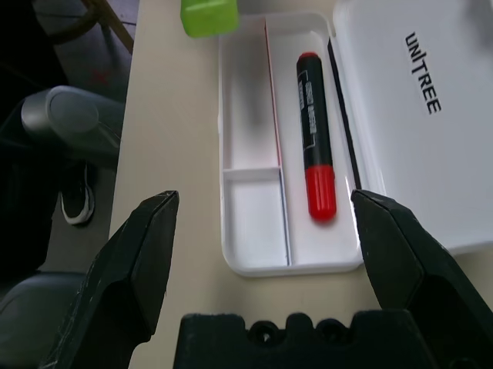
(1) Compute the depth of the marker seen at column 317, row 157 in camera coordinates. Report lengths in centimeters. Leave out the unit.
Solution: 18.9
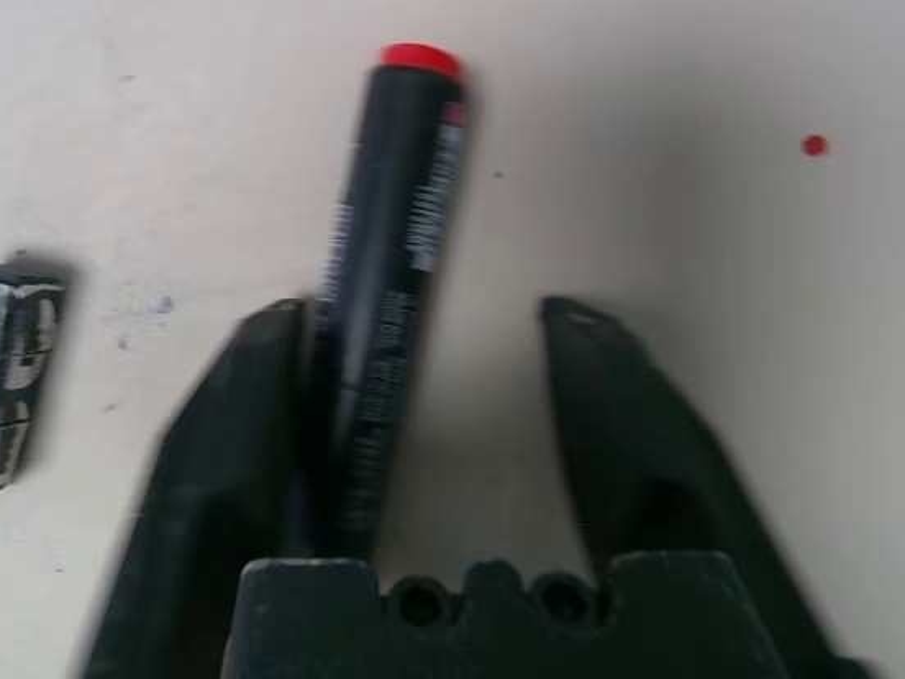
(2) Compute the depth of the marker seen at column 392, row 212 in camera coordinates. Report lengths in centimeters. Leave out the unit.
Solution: 11.4
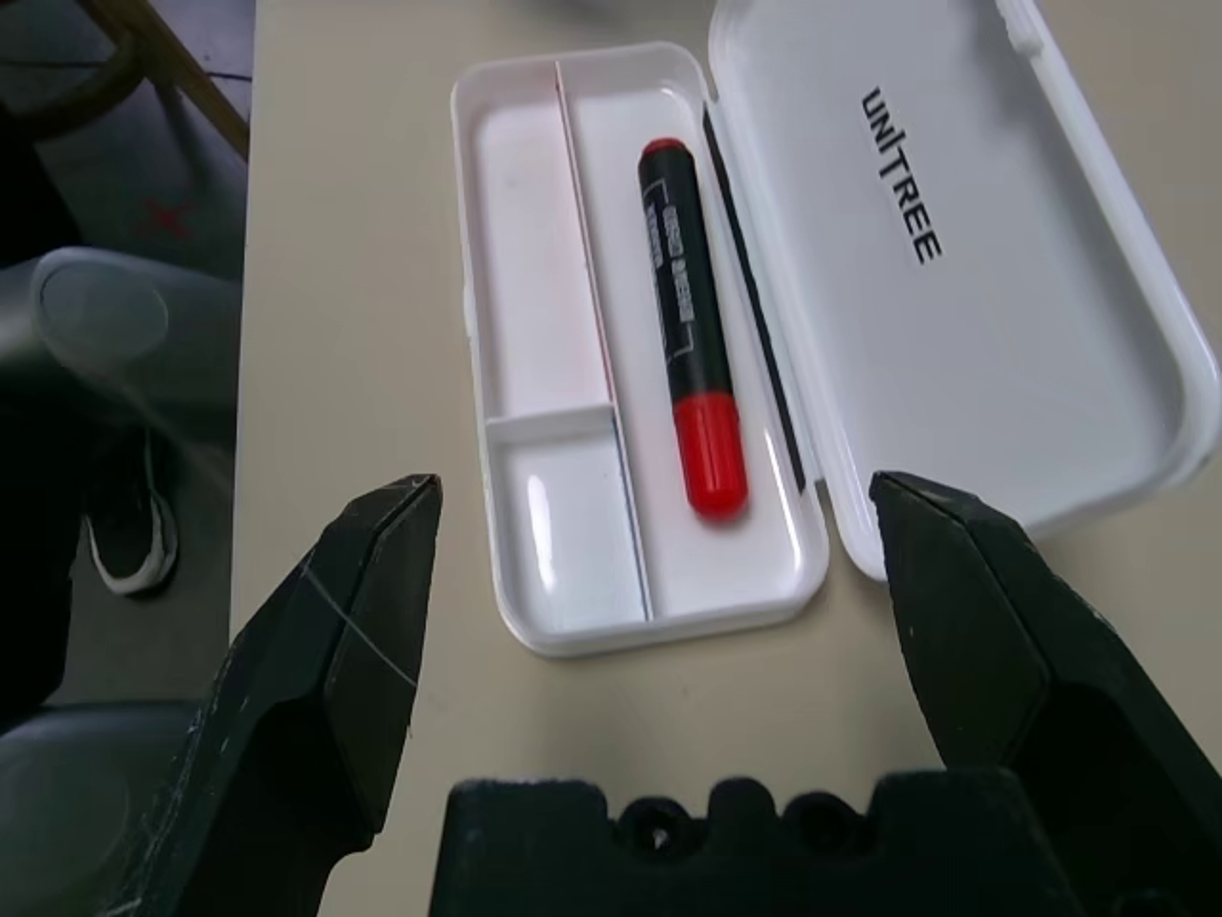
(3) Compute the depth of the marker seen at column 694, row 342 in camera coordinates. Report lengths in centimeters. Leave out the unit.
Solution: 21.3
